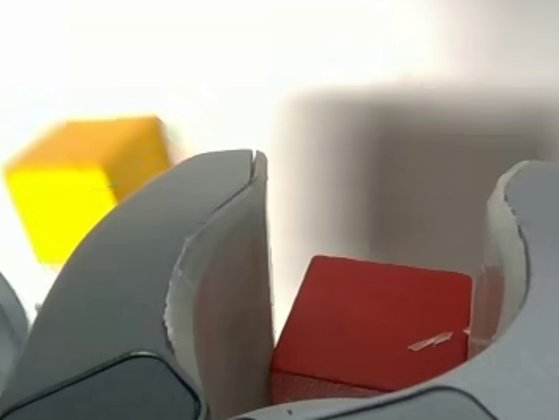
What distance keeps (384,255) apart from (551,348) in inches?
6.32

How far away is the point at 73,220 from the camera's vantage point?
0.658 feet

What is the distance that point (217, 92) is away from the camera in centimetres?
20.8

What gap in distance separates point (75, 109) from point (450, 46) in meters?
0.135

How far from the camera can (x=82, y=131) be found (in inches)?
8.54

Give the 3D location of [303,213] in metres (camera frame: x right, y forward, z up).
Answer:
(0.009, 0.225, -0.001)

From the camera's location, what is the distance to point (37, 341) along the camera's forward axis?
7.7 centimetres

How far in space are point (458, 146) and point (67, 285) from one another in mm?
143

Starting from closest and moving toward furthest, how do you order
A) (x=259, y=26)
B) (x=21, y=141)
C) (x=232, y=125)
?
(x=259, y=26) < (x=232, y=125) < (x=21, y=141)

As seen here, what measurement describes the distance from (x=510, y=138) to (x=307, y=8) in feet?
0.241

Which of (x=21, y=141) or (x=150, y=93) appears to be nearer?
(x=150, y=93)

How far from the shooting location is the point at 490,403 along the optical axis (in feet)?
0.199

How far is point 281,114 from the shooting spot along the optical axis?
206 millimetres

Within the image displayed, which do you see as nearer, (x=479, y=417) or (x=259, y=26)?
(x=479, y=417)

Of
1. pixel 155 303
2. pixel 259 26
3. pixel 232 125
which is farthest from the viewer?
pixel 232 125

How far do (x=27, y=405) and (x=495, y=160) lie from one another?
0.163 metres

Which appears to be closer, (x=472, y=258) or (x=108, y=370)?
(x=108, y=370)

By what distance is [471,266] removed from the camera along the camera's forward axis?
0.218 m

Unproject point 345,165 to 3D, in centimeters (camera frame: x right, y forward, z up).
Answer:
(2.2, 21.0, 1.5)

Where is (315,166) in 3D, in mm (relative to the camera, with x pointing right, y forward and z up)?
(12, 214, 15)

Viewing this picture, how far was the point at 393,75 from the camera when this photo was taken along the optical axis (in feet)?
0.621

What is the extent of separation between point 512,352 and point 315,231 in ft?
0.536

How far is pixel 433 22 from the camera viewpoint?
0.178 metres
